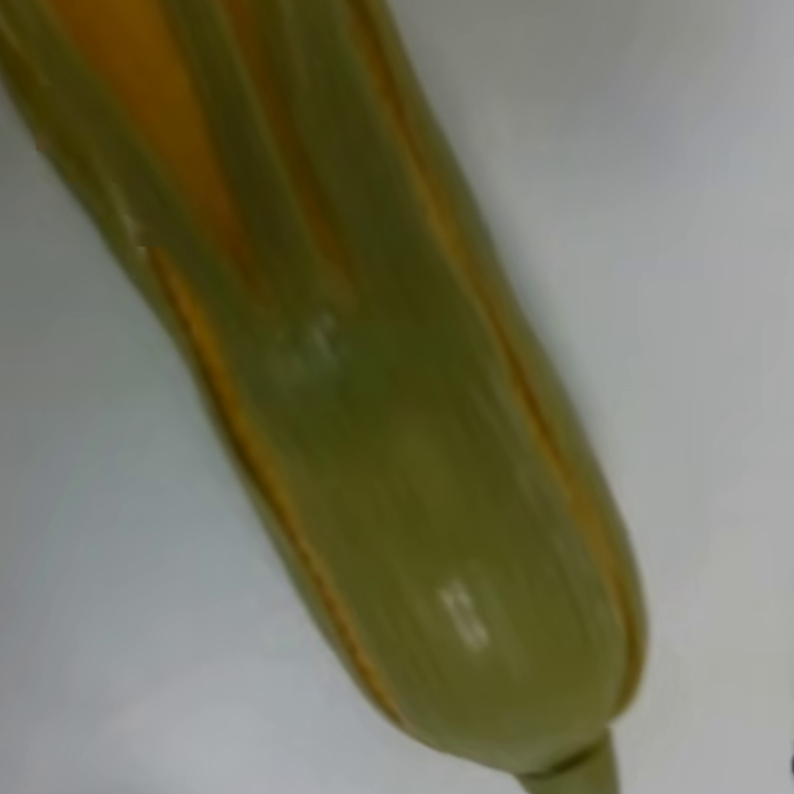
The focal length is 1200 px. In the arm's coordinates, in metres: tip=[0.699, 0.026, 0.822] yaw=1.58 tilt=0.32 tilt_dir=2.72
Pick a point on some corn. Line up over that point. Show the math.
Corn: pixel (377, 416)
Where the gripper would land: (340, 574)
Gap right in the picture ≈ 0.004 m
Gap up in the picture ≈ 0.022 m
Picture right, in the arm's axes = (cos(yaw), sin(yaw)) = (cos(1.58), sin(1.58)) = (-0.009, 1.000)
Picture up, in the arm's axes = (-sin(yaw), cos(yaw)) = (-1.000, -0.009)
Move = gap right × picture right + gap up × picture up = 0.004 × (-0.009, 1.000) + 0.022 × (-1.000, -0.009) = (-0.022, 0.004) m
Goal = tip + move = (0.699, 0.026) + (-0.022, 0.004) = (0.677, 0.030) m
Distance to move = √((-0.022)² + 0.004²) = 0.022 m
Lined up before moving (within 0.02 m)? 0.022 ≥ 0.02, so no
